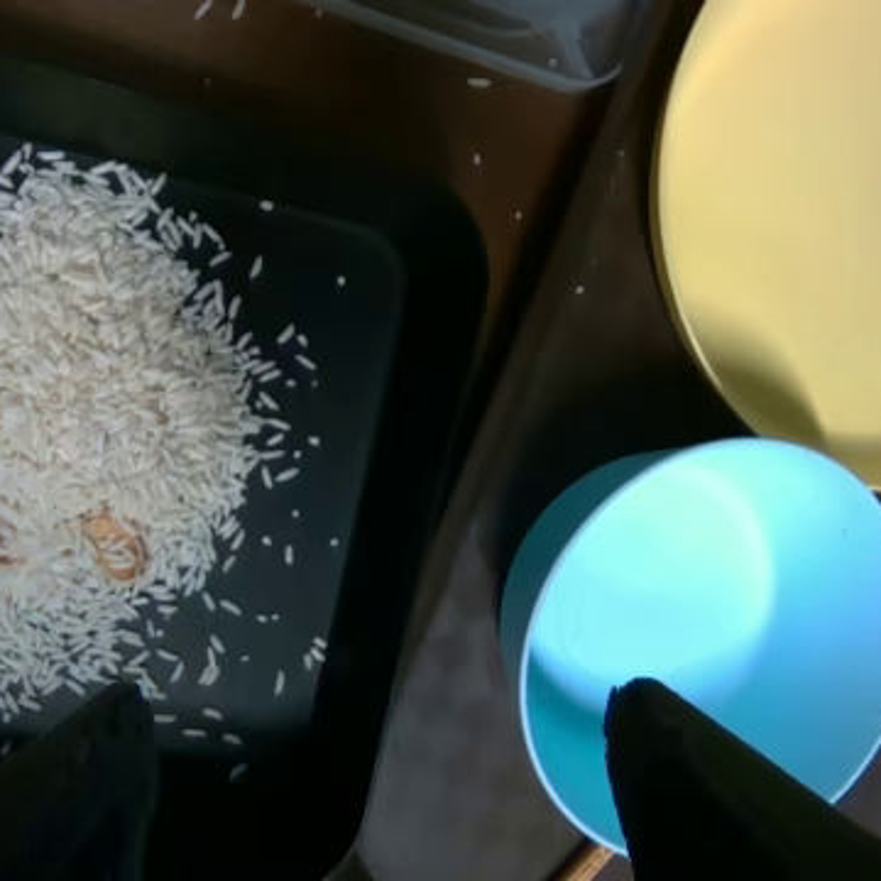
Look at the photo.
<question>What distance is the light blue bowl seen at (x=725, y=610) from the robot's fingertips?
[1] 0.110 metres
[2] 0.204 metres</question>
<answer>[2]</answer>
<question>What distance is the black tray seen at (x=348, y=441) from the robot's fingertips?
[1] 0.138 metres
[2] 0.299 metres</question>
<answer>[1]</answer>
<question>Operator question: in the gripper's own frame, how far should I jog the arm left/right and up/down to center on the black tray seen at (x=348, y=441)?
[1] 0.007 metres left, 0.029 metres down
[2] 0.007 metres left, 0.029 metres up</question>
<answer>[1]</answer>
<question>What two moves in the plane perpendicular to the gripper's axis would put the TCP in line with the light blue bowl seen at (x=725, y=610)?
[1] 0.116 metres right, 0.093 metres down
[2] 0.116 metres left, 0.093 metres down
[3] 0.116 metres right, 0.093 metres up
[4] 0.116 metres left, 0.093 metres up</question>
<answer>[1]</answer>
